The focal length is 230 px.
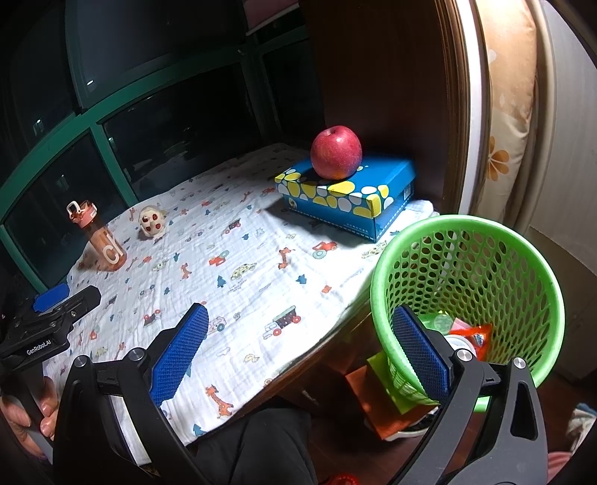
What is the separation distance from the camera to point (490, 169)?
45.2cm

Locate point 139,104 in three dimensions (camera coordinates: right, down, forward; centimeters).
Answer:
(-54.5, -46.2, 53.2)

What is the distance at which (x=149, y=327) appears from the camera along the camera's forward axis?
328 mm

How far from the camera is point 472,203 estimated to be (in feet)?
1.950

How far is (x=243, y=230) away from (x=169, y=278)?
191 mm

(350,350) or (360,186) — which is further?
(350,350)

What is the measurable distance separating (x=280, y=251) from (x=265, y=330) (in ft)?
0.493

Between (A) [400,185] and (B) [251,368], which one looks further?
(A) [400,185]

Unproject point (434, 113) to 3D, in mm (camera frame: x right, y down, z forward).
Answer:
(210, -199, 275)

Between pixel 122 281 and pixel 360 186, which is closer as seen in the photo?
pixel 360 186

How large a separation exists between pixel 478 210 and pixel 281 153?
712 millimetres

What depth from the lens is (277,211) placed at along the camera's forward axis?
0.498 metres

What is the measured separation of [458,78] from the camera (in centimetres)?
21.5

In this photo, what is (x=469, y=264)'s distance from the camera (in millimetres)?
307

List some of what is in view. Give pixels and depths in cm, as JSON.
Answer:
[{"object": "basket", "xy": [466, 283], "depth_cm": 32.2}]

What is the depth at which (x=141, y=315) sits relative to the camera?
35.2 cm

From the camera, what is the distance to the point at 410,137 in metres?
0.338

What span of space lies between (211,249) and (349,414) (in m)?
0.558
